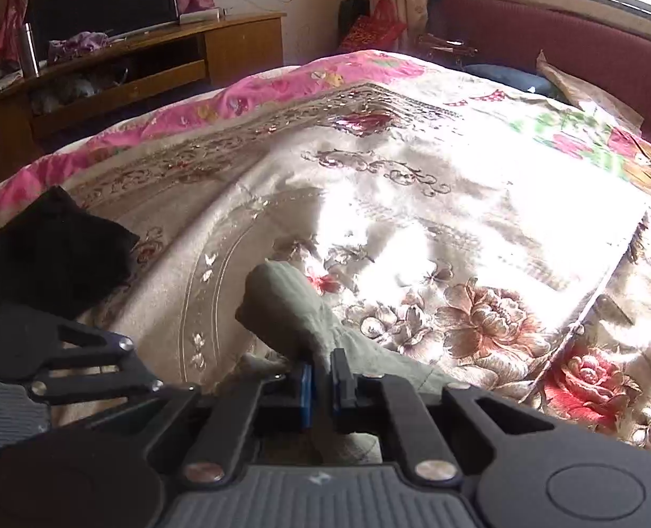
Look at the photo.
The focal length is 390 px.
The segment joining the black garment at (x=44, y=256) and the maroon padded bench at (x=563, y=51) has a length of 85.6 in.
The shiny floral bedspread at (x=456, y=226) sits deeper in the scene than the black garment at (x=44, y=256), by 3.7 in.
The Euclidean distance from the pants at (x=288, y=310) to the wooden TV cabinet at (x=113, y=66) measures 53.4 in.
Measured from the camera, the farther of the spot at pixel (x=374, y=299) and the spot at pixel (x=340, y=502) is the spot at pixel (x=374, y=299).
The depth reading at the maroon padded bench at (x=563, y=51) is 59.1 in.
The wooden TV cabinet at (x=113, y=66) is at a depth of 42.1 in.
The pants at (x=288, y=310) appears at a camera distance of 5.2 in.
